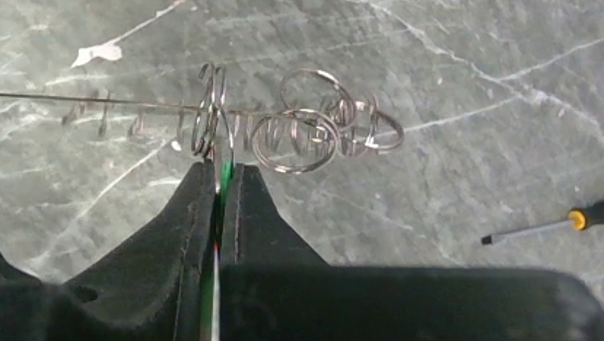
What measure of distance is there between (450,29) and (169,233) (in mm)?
465

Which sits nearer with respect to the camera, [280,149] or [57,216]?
[57,216]

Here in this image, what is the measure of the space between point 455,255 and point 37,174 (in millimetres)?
352

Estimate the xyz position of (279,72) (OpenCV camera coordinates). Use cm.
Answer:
(-1.7, -7.3, 46.3)

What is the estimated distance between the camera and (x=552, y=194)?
605mm

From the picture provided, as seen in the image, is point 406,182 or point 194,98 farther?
point 406,182

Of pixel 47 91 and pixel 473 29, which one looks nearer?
pixel 47 91

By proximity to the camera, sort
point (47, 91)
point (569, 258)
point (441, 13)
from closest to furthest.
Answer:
point (47, 91) → point (441, 13) → point (569, 258)

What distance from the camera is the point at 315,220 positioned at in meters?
0.50

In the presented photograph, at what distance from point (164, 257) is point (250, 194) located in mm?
32

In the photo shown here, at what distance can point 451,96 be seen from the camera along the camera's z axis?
53.5 cm

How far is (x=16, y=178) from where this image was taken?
0.40m

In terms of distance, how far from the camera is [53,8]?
1.268ft

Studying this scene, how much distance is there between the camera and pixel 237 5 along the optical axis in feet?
1.44

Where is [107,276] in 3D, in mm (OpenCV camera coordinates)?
(-25, 13, 81)

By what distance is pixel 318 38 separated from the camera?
47.2 centimetres

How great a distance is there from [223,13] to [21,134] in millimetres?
159

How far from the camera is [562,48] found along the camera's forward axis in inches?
22.80

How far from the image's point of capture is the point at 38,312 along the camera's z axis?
33 mm

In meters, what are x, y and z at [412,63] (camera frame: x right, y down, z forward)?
(0.088, -0.087, 0.512)

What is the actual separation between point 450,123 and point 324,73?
0.414ft

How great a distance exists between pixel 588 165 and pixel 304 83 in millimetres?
309

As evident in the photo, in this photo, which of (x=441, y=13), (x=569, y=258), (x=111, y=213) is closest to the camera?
(x=111, y=213)
